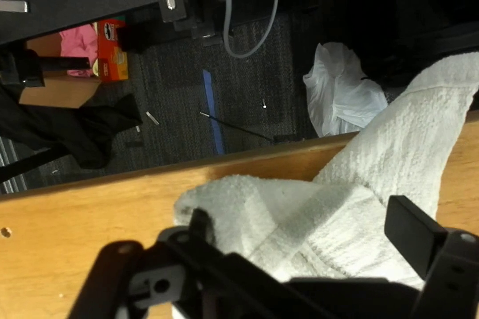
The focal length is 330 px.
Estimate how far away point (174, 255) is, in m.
0.11
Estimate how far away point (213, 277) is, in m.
0.09
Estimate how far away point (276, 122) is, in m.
1.18
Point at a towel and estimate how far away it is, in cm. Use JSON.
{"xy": [302, 226], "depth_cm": 18.2}
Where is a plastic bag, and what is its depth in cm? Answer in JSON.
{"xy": [345, 98], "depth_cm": 94.5}
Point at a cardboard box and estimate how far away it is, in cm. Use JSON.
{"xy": [67, 91], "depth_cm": 99.9}
